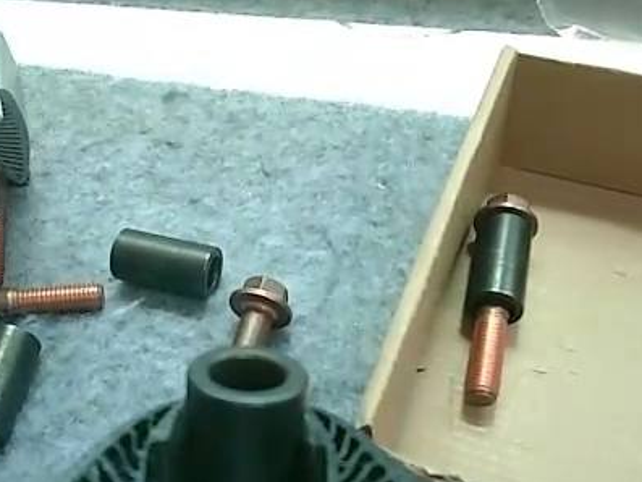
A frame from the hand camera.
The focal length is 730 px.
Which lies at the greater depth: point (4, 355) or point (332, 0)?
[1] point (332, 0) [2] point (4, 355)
[1] point (332, 0)
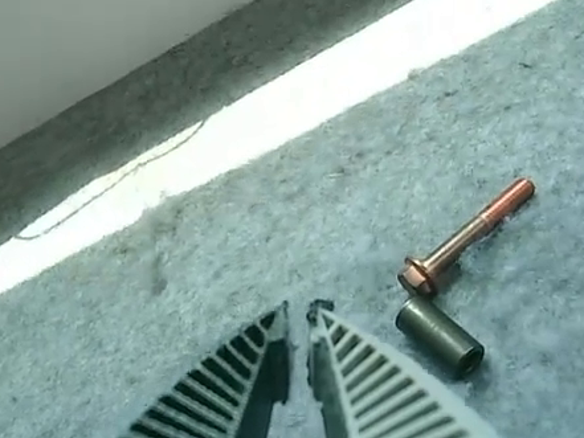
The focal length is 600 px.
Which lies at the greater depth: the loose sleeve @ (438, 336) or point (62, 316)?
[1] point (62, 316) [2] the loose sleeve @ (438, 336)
[1] point (62, 316)
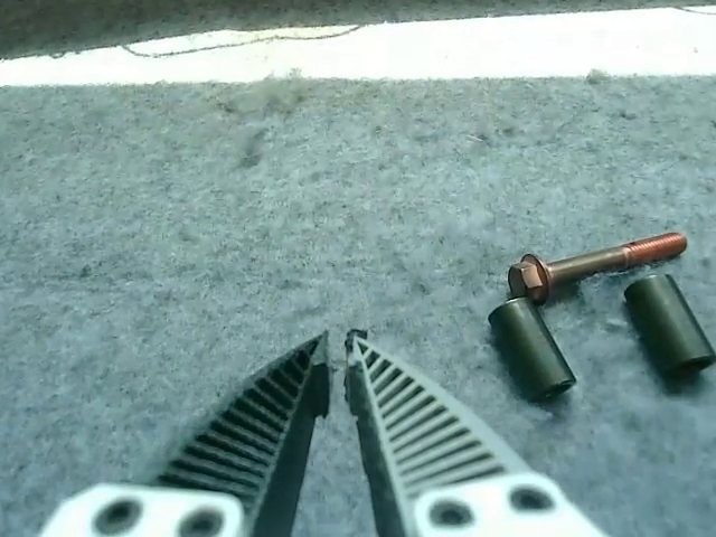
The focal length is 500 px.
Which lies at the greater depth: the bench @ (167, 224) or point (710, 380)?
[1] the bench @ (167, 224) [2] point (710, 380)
[1] the bench @ (167, 224)
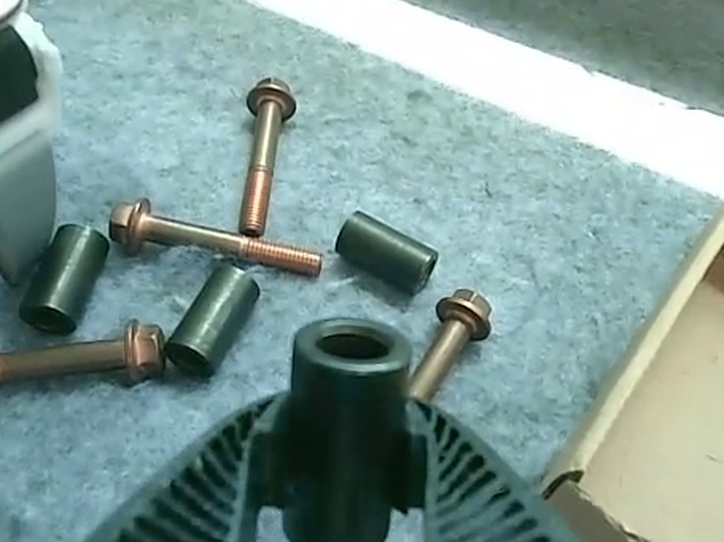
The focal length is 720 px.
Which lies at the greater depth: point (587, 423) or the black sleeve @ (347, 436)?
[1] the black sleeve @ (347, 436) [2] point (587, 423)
[2] point (587, 423)
